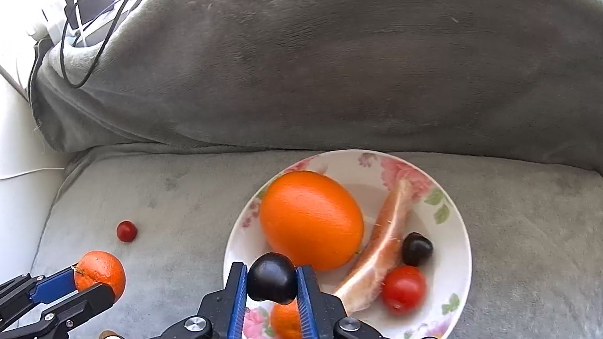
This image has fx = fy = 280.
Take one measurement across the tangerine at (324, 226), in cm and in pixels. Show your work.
Physical size ≈ 7.1 cm
Endpoints: (263, 198), (360, 243)
Size in pixels = √((360 - 263)² + (243 - 198)²) = 107 px
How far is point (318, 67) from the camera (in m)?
0.179
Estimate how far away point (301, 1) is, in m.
0.132
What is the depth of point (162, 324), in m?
0.230
